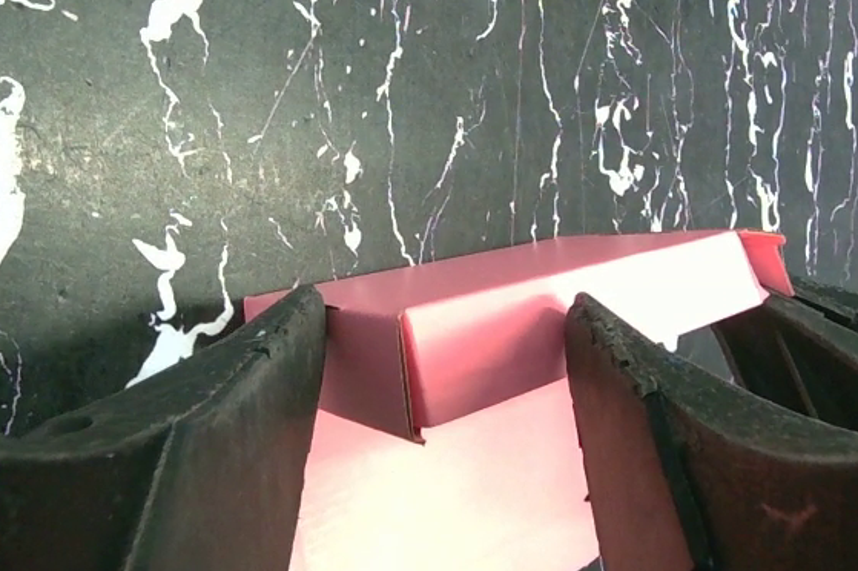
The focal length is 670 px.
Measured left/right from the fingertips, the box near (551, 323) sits 2.4 cm right.
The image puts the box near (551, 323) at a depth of 14.7 cm.
